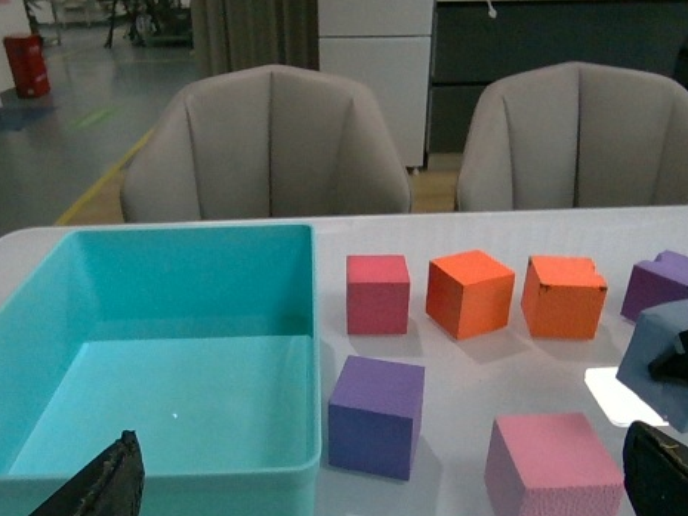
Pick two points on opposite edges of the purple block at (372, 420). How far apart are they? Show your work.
True size ≈ 8.0 cm
Endpoints: (365, 472), (382, 361)
Size in pixels = √((382 - 365)² + (472 - 361)²) = 112 px
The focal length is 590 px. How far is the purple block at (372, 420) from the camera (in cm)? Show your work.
Depth = focal length × true size / size in pixels = 590 × 8.0 / 112 = 42.1 cm
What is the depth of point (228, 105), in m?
1.01
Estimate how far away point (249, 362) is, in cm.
54.6
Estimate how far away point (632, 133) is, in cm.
101.6
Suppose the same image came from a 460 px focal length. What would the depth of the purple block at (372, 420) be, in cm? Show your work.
Depth = focal length × true size / size in pixels = 460 × 8.0 / 112 = 32.9 cm
